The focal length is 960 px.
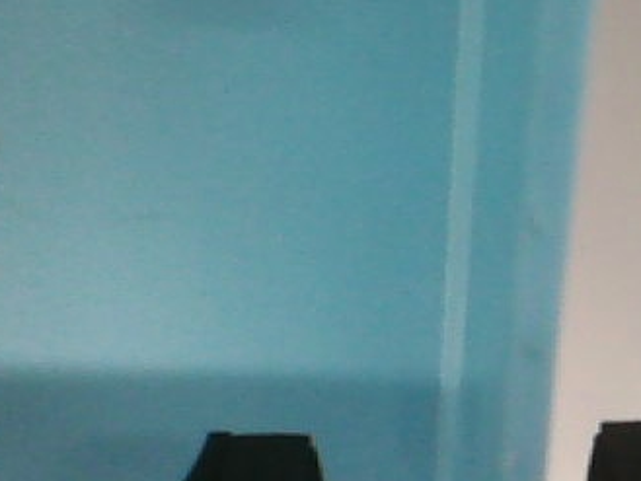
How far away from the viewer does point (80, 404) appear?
0.647ft

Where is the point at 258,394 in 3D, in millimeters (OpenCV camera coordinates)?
(-12, 30, 193)

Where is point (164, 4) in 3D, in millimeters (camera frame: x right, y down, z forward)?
(-28, -43, 179)

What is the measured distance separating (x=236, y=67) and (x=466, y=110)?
4.2cm

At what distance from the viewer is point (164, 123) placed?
7.19 inches

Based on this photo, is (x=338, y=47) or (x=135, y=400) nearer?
(x=338, y=47)

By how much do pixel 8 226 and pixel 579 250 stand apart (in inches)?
4.35

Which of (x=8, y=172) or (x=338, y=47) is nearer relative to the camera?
(x=338, y=47)

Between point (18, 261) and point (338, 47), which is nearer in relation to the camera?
point (338, 47)

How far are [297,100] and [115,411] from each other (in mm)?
72

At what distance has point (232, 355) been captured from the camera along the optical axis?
19.0cm

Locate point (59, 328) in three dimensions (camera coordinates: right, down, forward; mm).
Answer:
(-50, 17, 194)

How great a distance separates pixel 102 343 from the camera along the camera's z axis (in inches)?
7.61

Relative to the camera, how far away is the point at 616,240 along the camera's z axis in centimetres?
18.5

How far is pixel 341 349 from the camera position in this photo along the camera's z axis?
18.8 cm

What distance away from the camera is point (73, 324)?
194mm

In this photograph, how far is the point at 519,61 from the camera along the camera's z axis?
0.558ft

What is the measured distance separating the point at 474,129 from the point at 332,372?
2.17 inches

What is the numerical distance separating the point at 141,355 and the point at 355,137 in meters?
0.060

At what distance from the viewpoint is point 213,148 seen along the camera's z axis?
181 millimetres
